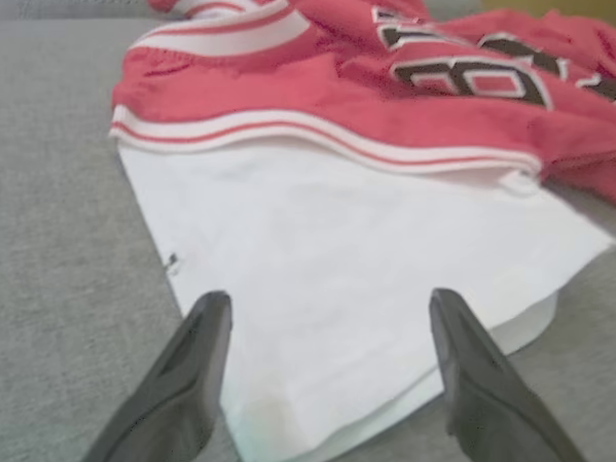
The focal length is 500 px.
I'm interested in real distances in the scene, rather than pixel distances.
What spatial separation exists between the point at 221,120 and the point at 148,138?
2.7cm

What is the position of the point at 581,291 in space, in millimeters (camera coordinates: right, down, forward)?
(94, 21, 167)

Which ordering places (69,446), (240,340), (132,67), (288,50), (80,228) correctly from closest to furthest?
(69,446)
(240,340)
(80,228)
(132,67)
(288,50)

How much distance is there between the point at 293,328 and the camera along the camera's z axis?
13.2cm

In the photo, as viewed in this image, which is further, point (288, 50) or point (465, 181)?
point (288, 50)

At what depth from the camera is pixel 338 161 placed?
0.610 ft

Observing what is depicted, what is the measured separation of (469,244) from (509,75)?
9.5 cm

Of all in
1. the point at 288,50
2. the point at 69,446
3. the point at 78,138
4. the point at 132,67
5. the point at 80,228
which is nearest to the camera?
the point at 69,446

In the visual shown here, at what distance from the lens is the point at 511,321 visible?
0.140m

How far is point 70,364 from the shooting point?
0.118 meters

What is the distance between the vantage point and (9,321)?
12.4cm

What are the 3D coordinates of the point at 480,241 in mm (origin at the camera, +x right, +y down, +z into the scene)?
(56, 3, 160)

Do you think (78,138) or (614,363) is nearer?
(614,363)

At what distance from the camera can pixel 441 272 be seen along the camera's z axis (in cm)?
15.2

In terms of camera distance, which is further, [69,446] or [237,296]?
[237,296]

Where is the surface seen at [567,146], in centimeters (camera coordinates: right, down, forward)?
(10.1, -3.3, 19.3)

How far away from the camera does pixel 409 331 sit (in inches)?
5.31

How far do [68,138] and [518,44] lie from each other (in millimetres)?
215

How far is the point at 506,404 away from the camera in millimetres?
71

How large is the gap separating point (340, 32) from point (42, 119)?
14.0 centimetres

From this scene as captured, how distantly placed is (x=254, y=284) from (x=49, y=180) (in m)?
0.077

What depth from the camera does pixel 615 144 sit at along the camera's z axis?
0.631 feet

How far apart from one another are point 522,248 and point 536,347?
30mm
